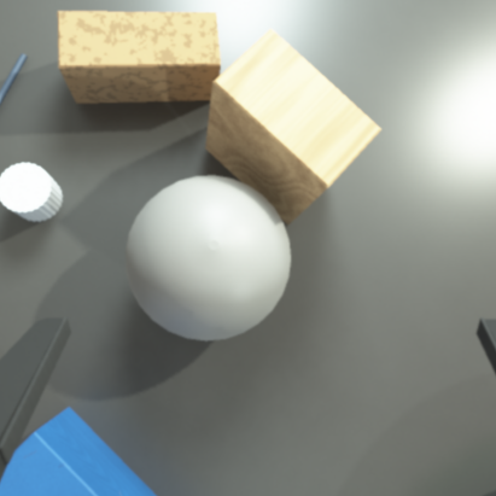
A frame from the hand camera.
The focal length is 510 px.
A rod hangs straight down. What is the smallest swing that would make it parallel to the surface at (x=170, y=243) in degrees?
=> approximately 65 degrees
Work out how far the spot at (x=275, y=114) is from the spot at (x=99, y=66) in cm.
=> approximately 8.5 centimeters
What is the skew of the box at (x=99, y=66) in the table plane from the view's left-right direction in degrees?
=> approximately 5 degrees
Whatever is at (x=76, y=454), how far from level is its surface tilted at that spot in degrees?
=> approximately 90 degrees
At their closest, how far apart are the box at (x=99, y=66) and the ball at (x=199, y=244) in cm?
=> approximately 5.0 centimeters
